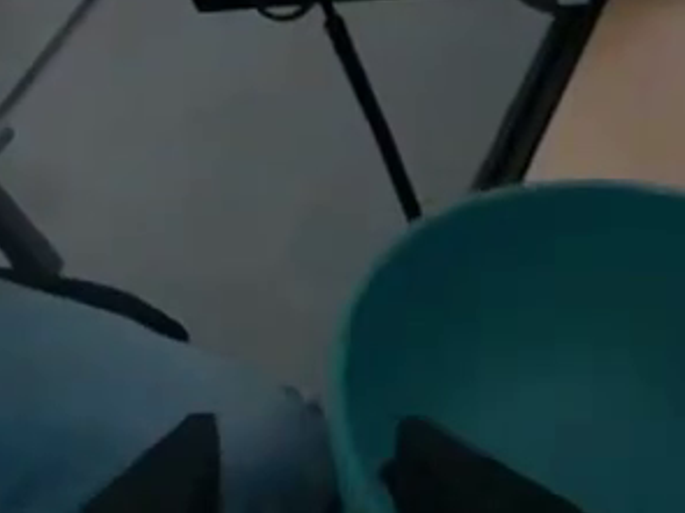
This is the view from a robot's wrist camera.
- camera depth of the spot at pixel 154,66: 1.90 m
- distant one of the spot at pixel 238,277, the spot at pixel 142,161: the spot at pixel 142,161
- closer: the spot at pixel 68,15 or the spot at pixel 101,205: the spot at pixel 101,205
